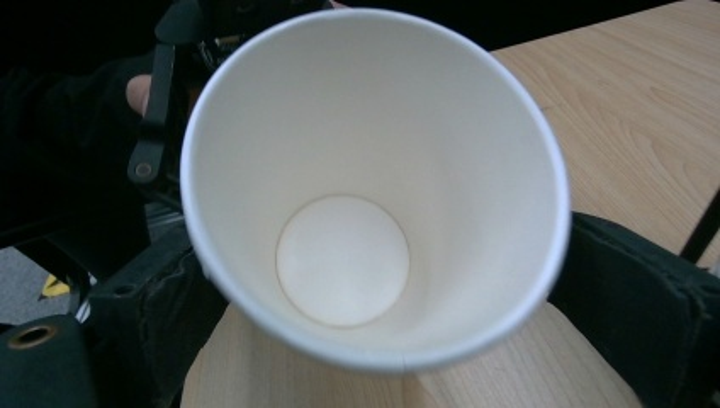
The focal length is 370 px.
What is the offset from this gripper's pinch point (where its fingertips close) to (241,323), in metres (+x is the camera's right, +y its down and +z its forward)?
(-0.084, 0.070, 0.124)

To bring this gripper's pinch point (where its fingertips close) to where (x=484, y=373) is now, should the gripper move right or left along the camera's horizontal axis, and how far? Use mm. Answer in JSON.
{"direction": "right", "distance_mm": 55}

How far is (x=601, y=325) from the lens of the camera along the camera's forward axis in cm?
7.2

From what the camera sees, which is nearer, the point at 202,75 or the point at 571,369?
the point at 202,75

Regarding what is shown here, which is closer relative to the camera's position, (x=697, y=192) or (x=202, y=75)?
(x=202, y=75)

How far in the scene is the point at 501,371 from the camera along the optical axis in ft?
0.612

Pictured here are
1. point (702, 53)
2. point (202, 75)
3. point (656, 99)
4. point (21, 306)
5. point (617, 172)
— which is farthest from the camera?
point (21, 306)

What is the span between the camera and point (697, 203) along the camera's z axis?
0.237m

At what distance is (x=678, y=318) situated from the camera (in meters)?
0.057

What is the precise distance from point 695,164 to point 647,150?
1.16 inches

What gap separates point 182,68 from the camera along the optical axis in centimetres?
14.7

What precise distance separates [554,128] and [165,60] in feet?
1.003

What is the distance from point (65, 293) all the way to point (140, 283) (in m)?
1.417

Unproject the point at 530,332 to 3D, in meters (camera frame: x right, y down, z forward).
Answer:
(0.092, 0.069, 0.198)

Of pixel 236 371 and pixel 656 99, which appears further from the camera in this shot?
pixel 656 99

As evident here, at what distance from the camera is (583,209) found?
25.2 centimetres

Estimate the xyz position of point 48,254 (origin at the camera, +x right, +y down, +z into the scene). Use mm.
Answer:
(-894, 145, 1052)

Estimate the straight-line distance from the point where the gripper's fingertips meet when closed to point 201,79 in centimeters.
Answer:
10.1

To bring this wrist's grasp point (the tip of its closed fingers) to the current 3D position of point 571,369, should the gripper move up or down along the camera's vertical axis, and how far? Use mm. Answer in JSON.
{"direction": "down", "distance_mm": 75}

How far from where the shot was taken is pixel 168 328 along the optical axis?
0.207 feet

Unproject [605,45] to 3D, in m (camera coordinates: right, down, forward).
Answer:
(0.280, -0.180, 0.416)

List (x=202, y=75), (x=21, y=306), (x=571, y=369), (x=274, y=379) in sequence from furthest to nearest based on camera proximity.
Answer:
(x=21, y=306) > (x=274, y=379) > (x=571, y=369) > (x=202, y=75)

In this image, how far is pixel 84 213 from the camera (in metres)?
0.352

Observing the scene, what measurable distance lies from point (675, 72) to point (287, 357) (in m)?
0.428

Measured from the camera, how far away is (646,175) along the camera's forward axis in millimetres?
263

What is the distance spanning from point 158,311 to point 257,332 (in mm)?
183
